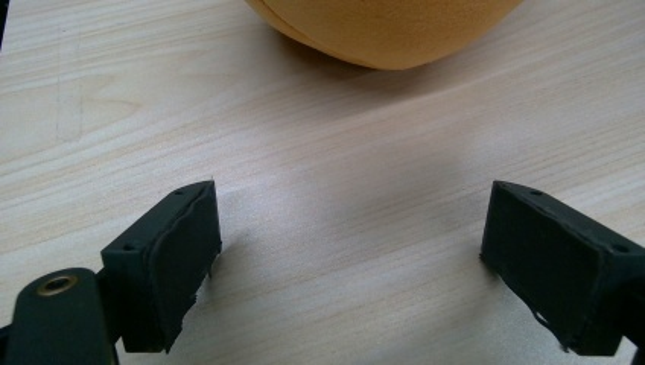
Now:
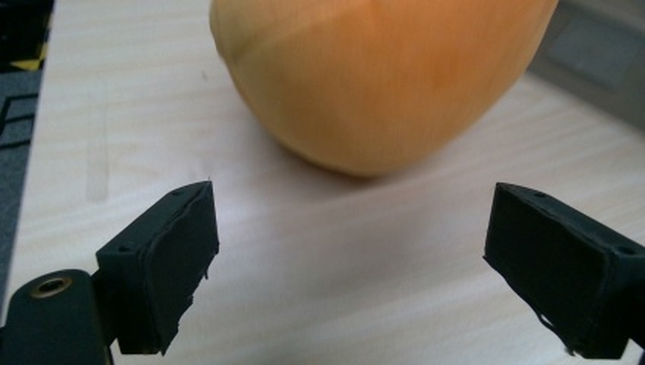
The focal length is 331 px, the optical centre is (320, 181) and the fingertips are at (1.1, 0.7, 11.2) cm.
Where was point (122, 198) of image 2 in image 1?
[99, 134]
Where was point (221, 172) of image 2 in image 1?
[217, 96]
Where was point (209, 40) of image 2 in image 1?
out of view
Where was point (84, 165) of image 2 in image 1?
[54, 102]
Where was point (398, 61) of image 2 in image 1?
out of view
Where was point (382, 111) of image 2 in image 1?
out of view
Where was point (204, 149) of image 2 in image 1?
[196, 73]
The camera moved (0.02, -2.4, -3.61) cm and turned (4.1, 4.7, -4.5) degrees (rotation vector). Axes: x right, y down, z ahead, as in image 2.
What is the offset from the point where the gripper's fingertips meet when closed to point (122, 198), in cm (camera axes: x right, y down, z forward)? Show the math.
Match in image 1: (99, 134)
Lens distortion: small
Without the rotation = (99, 134) rotated by (-4.1, -4.7, 4.5) degrees = (64, 137)
Disparity in y = 137 − 198 = -61 px
Pixels from centre = 137 − 181 = -44 px
Depth = (focal length × move down − pixels from centre × move ahead) ÷ disparity = (331 × (-2.4) − (-44) × (-3.61)) ÷ (-61) = (-794.4 − 158.84) ÷ (-61) = -953.24 ÷ (-61) = 15.6 cm
Right of the camera ≈ -9.5 cm
Down from the camera ≈ 0.8 cm
Offset = (right, down, depth) − fingertips = (-9.5, 0.8, 15.6) − (1.1, 0.7, 11.2) = (-10.6, 0.1, 4.4) cm
Between the fingers? no
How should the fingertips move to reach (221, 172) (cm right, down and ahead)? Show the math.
Match in image 1: (217, 96)
Lens distortion: small
Without the rotation = (217, 96) rotated by (-4.1, -4.7, 4.5) degrees = (195, 110)
Disparity in y = 110 − 172 = -62 px
Pixels from centre = 110 − 181 = -71 px
Depth = (focal length × move down − pixels from centre × move ahead) ÷ disparity = (331 × (-2.4) − (-71) × (-3.61)) ÷ (-62) = (-794.4 − 256.31) ÷ (-62) = -1050.71 ÷ (-62) = 16.9 cm
Right of the camera = (x − centre x) × depth ÷ focal length = (221 − 320) × 16.9 ÷ 331 = -5.1 cm
Down from the camera = (y − centre y) × depth ÷ focal length = (172 − 181) × 16.9 ÷ 331 = -0.5 cm
Offset = (right, down, depth) − fingertips = (-5.1, -0.5, 16.9) − (1.1, 0.7, 11.2) = (-6.2, -1.2, 5.7) cm
Between the fingers? no
